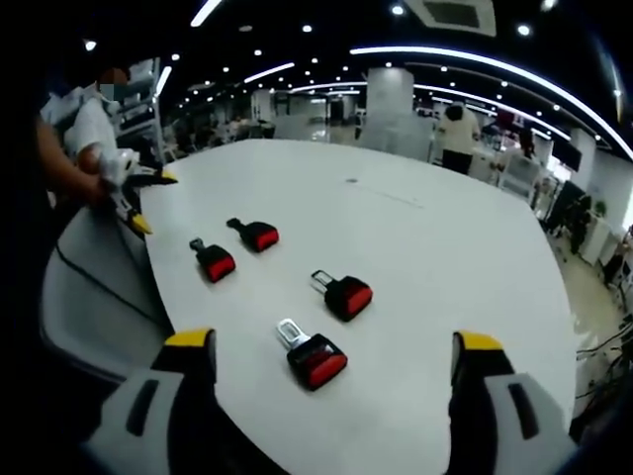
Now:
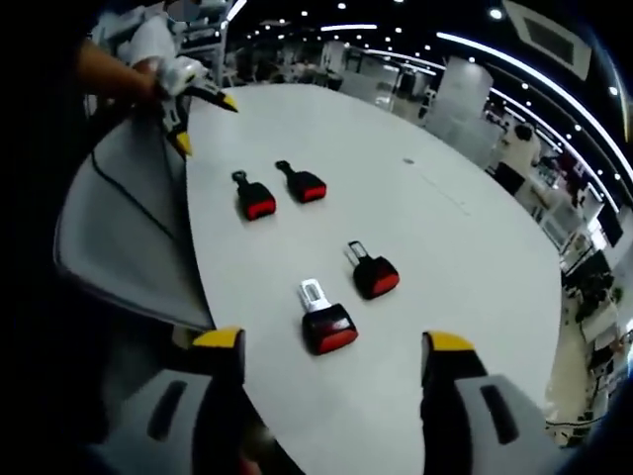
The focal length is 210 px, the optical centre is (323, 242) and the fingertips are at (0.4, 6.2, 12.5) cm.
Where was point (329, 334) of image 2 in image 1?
[317, 366]
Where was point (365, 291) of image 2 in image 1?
[341, 314]
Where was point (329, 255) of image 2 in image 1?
[297, 292]
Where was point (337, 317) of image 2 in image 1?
[320, 346]
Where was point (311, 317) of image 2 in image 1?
[294, 354]
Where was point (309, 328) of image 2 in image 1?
[295, 365]
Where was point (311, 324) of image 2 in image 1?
[296, 360]
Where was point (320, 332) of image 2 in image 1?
[308, 366]
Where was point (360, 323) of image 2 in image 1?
[345, 346]
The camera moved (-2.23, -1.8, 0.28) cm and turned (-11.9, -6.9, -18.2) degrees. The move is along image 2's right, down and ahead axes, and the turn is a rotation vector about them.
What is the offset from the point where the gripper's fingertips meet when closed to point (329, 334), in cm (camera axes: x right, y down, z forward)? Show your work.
Same point in image 1: (317, 366)
Lens distortion: too large to triangulate
Estimated depth ≈ 19.9 cm
Right of the camera ≈ 0.6 cm
Down from the camera ≈ 9.5 cm
From the fingertips = (right, down, depth) - fingertips = (0.6, 9.5, 19.9) - (0.4, 6.2, 12.5) = (0.2, 3.3, 7.4) cm
Would closing now pinch that exact spot? no
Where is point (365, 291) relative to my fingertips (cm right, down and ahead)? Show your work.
Same point in image 1: (341, 314)
Lens distortion: too large to triangulate
Estimated depth ≈ 25.7 cm
Right of the camera ≈ 5.3 cm
Down from the camera ≈ 6.3 cm
From the fingertips = (right, down, depth) - fingertips = (5.3, 6.3, 25.7) - (0.4, 6.2, 12.5) = (4.9, 0.1, 13.2) cm
Would closing now pinch that exact spot? no
